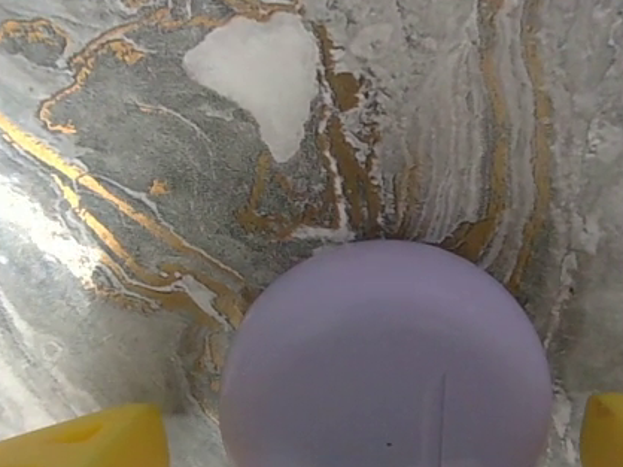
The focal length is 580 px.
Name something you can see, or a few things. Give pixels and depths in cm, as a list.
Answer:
- lilac charging case (386, 396): 8.1 cm

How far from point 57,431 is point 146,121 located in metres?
0.046

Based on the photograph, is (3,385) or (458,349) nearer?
(458,349)

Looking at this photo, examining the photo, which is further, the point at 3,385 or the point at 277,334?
the point at 3,385

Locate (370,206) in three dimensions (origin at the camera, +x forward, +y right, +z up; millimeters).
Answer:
(92, 9, 4)

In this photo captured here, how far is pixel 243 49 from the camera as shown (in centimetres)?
8.6

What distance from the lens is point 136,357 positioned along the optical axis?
0.336 feet

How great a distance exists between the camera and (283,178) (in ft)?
0.299

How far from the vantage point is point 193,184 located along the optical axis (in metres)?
0.092

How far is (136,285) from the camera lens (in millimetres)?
98

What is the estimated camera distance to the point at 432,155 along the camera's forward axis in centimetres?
8.9

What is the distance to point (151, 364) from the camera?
0.336 ft

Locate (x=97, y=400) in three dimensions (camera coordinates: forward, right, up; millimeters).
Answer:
(105, -36, -29)

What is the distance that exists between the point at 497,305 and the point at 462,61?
3.6 centimetres

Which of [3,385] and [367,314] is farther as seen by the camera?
[3,385]

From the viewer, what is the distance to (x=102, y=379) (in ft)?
0.341

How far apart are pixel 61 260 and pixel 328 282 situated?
4.5 cm

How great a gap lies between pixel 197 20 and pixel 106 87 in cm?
1.7
